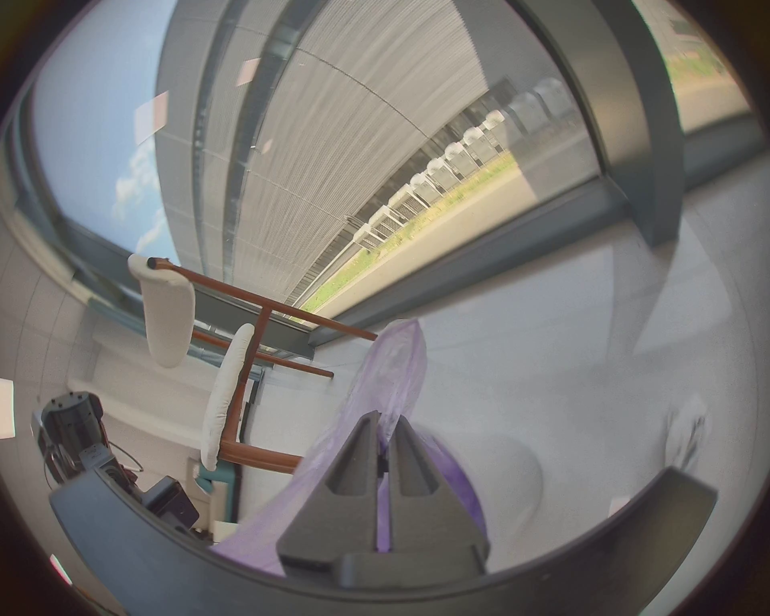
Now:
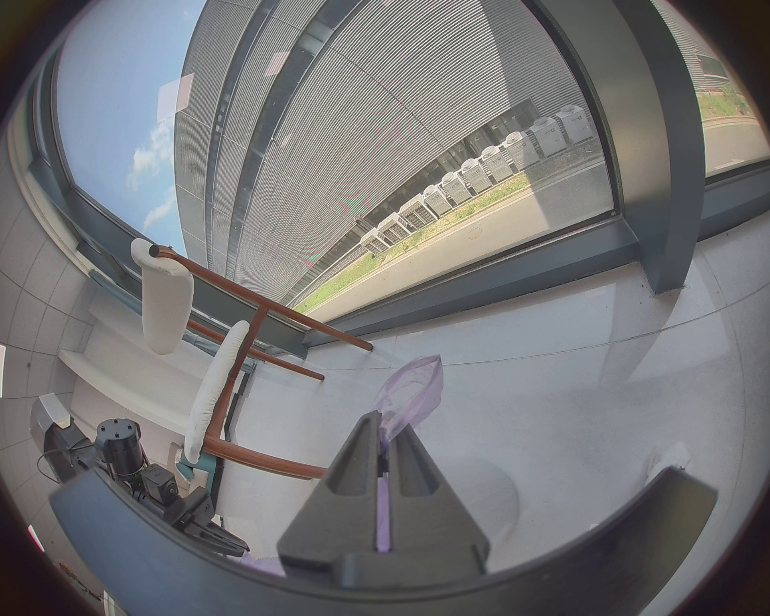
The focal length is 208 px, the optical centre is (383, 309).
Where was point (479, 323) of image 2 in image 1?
[480, 300]
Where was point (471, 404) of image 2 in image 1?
[481, 381]
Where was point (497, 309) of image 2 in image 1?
[497, 284]
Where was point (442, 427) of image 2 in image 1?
[456, 407]
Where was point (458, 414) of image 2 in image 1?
[469, 392]
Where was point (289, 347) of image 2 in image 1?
[295, 349]
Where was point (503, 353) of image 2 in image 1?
[507, 327]
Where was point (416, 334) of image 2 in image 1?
[419, 319]
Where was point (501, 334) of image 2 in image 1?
[503, 308]
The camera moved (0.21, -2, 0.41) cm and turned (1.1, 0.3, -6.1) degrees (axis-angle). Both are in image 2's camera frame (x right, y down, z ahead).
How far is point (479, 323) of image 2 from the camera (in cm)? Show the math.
Same point in image 1: (480, 300)
Lens distortion: small
Without the rotation = (480, 300) rotated by (-1.1, -0.3, 6.1) degrees = (479, 314)
Disparity in y = 314 - 323 = -9 px, too small to triangulate
Depth ≈ 45.6 cm
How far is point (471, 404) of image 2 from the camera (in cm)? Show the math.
Same point in image 1: (481, 381)
Lens distortion: too large to triangulate
Depth ≈ 38.0 cm
